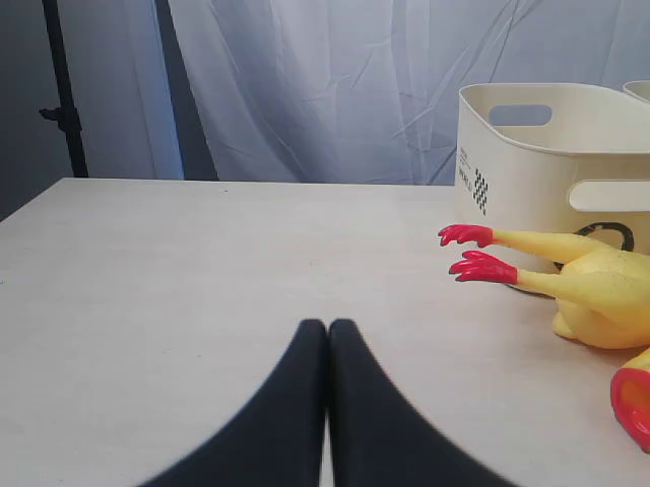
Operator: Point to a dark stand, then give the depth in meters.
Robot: (66, 112), 0.766 meters
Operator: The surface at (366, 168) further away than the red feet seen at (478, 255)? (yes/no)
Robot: yes
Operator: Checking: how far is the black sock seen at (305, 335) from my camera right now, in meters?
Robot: I don't see any black sock in this image.
